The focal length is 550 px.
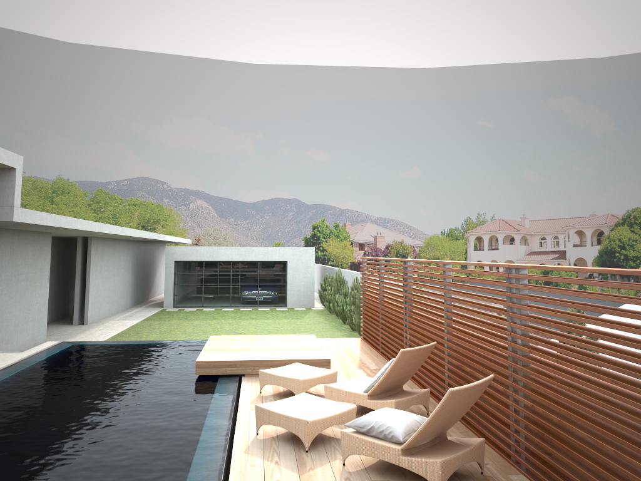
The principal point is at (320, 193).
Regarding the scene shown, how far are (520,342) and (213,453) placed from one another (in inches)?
116

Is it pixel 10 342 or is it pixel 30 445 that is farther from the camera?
pixel 10 342

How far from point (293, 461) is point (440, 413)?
1.48 meters

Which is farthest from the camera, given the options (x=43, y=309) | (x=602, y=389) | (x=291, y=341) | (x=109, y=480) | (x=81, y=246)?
(x=81, y=246)

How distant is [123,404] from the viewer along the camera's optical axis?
264 inches

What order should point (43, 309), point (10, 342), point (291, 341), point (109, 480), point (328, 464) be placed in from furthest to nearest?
point (43, 309) > point (10, 342) > point (291, 341) > point (328, 464) > point (109, 480)

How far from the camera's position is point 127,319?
2052 cm

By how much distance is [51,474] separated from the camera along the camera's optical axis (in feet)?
15.1

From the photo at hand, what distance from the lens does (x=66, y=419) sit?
6.09 metres

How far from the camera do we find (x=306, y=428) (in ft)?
16.8

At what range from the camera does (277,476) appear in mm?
4549

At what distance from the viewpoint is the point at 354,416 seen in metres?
5.58

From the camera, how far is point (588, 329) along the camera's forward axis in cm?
387

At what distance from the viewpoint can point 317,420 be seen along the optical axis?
5.19 m

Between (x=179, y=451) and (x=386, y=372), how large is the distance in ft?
7.26

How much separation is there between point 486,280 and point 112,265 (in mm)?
19135

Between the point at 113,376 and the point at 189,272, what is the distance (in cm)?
1725

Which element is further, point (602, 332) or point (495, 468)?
point (495, 468)

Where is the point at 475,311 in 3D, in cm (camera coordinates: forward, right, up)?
(582, 163, -124)

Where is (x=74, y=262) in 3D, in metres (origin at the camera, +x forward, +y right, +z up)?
(21.75, -9.66, -2.70)

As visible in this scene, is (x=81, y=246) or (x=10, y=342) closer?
(x=10, y=342)

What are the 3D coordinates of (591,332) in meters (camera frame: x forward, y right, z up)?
(3.69, 1.81, -0.93)

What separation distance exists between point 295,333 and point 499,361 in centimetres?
1216
